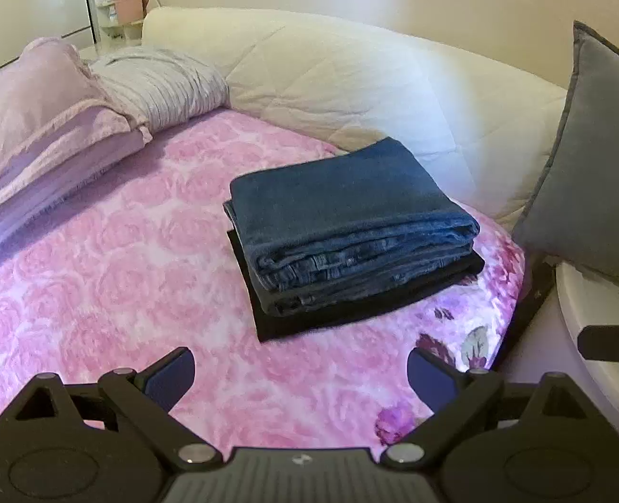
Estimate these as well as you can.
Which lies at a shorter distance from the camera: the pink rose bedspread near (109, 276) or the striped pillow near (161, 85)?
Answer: pink rose bedspread
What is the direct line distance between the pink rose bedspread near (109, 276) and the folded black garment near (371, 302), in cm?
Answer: 42.9
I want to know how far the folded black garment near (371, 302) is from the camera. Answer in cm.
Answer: 48.3
